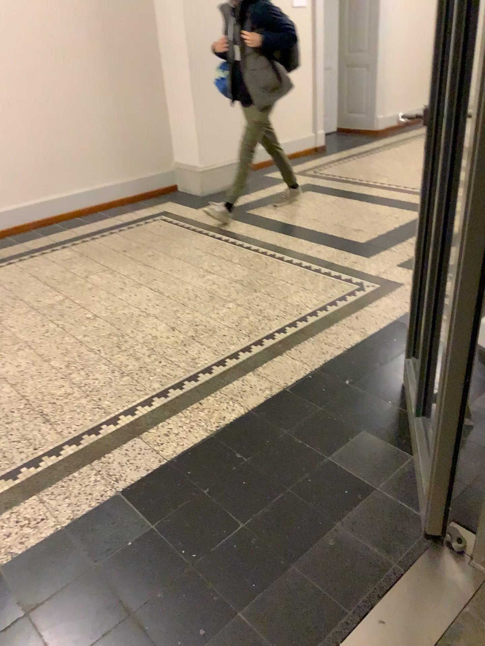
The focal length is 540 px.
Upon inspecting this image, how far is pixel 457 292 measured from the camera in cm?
110

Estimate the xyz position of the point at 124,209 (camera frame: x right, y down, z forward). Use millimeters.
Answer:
(-1063, -963, 4852)

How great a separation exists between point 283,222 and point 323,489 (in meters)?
2.80

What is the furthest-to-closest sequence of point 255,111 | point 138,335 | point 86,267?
point 255,111 → point 86,267 → point 138,335

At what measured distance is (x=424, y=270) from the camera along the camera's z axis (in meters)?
1.63

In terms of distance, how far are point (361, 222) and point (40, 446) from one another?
2980 millimetres

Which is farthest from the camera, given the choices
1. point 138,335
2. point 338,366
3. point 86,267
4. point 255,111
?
point 255,111

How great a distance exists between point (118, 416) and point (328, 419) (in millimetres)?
846

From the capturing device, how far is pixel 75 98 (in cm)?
440

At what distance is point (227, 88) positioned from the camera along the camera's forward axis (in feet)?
14.3

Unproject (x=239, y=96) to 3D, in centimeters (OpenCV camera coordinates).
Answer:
(-1, -176, 430)

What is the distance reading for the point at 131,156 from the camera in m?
4.95

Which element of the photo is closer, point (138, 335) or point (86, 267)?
point (138, 335)

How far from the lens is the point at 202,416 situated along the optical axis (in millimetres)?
2154

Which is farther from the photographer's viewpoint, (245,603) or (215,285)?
(215,285)

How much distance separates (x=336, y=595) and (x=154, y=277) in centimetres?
243

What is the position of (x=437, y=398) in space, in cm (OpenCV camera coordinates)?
(50, 21, 136)

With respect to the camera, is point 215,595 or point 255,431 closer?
point 215,595

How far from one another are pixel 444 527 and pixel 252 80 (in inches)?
137

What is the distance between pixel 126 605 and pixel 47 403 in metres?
1.09

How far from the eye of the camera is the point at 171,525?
1.67 meters

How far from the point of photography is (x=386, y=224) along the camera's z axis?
4.09 meters

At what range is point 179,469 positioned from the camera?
189 cm
